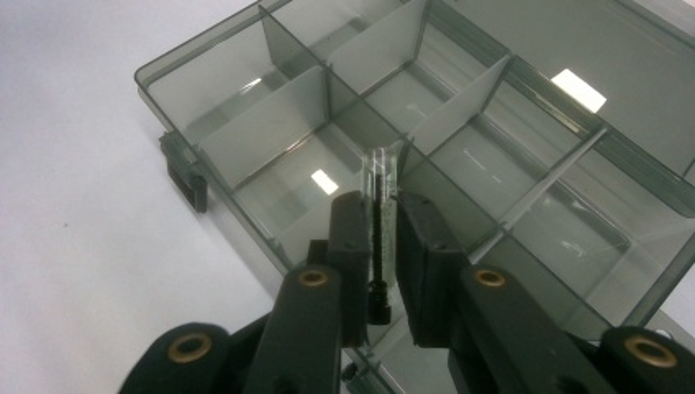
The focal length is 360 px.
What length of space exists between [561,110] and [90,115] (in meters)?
0.23

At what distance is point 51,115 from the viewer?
0.19 metres

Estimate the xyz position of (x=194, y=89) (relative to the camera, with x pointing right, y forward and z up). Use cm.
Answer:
(-7.3, 16.9, 5.1)

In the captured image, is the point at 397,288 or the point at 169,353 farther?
the point at 397,288

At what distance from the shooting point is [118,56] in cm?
20.4

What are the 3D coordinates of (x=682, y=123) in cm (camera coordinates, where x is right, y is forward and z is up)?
(17.7, 18.7, 3.8)

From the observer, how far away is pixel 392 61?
186 mm

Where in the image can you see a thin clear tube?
(379, 174)

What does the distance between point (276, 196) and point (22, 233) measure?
0.12 meters

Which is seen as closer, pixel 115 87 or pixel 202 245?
pixel 202 245

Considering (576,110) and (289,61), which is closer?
(576,110)

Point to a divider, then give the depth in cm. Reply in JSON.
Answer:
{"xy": [271, 123], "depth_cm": 15.3}

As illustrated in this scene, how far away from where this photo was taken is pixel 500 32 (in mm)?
211

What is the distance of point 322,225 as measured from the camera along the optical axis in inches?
5.31

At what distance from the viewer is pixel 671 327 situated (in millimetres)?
149

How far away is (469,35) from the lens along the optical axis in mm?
162

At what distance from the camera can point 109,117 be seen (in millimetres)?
188

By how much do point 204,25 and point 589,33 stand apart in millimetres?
231

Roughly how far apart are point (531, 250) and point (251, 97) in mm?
159
